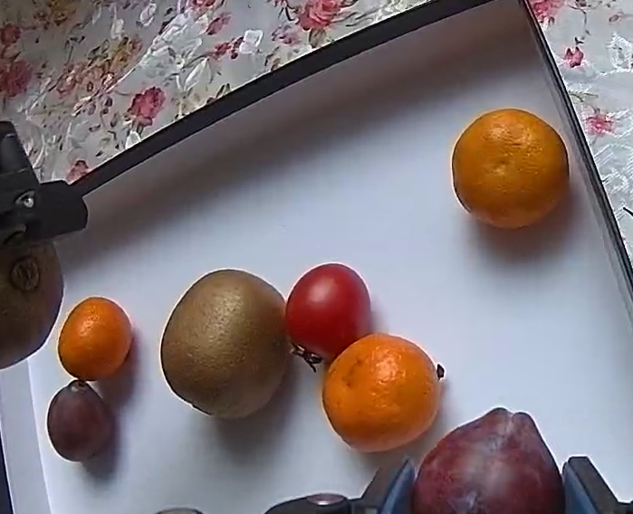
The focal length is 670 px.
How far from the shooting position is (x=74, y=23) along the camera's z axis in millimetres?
426

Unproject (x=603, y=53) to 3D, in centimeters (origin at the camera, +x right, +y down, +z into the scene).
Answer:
(11.1, -8.4, 24.4)

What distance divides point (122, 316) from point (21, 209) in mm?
158

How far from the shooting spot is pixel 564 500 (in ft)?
0.36

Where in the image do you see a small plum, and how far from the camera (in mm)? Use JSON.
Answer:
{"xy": [81, 421], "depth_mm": 299}

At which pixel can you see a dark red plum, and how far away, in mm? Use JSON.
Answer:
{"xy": [488, 493], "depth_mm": 107}

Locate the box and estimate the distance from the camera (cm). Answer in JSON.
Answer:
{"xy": [311, 77], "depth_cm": 27.2}

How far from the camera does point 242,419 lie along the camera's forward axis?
0.28m

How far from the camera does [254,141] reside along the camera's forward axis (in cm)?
30.4

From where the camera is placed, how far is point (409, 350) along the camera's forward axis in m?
0.23

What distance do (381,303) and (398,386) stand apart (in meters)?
0.05

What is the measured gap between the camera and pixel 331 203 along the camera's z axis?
28.3 centimetres

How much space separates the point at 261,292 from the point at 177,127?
0.09 m

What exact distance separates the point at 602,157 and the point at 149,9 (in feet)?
0.94

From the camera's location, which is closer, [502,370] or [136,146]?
[502,370]

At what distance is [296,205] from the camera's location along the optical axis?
0.29m

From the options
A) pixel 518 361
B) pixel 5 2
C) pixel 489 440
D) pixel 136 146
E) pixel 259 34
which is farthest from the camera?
pixel 5 2

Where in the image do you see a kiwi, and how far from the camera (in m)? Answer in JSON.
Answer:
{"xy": [223, 344], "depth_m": 0.249}

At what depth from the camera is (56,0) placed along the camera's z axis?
0.42 m

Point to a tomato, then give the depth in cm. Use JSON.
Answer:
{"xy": [327, 309], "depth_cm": 24.5}

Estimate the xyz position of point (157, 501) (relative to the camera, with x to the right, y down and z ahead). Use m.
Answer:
(-0.080, 0.111, 0.298)

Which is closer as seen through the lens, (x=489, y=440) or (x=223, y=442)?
(x=489, y=440)
